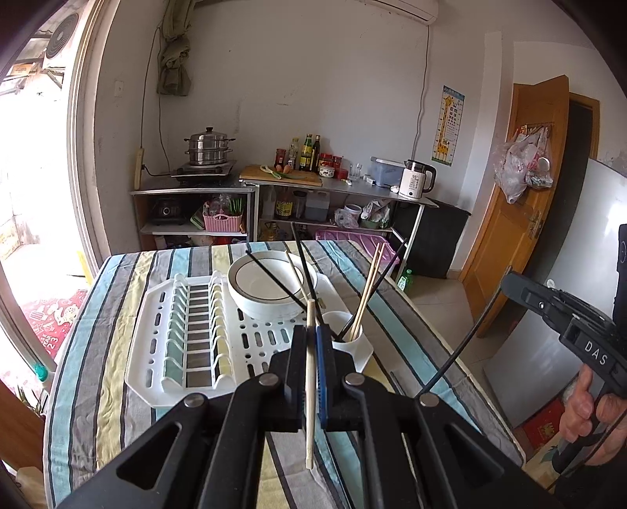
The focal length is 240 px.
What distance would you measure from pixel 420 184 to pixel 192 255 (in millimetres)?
1273

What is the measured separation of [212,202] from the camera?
4.090 feet

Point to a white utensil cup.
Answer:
(357, 347)

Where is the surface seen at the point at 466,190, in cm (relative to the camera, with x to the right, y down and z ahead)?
(138.0, -69.2, 171.0)

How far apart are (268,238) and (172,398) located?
4.460ft

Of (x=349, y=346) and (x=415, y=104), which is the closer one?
(x=349, y=346)

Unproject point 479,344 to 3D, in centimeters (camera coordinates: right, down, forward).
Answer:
(119.5, 53.1, 133.5)

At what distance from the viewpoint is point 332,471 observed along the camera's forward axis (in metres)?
0.214

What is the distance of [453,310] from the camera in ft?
5.377

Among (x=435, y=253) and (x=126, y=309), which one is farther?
(x=435, y=253)

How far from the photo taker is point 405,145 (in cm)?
153.5

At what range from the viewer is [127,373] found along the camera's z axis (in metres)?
0.252

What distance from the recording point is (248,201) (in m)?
1.198

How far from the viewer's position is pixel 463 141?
5.011ft

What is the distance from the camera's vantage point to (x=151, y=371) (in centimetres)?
27.5

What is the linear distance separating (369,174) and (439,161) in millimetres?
670

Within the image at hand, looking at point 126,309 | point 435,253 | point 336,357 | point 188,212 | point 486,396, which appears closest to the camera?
point 336,357

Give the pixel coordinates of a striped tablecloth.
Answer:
(98, 391)

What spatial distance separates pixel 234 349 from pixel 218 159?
119.2cm

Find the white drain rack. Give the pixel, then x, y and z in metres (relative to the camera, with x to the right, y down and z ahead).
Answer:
(156, 333), at (-0.263, 0.110, 0.344)

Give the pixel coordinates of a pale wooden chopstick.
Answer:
[310,376]
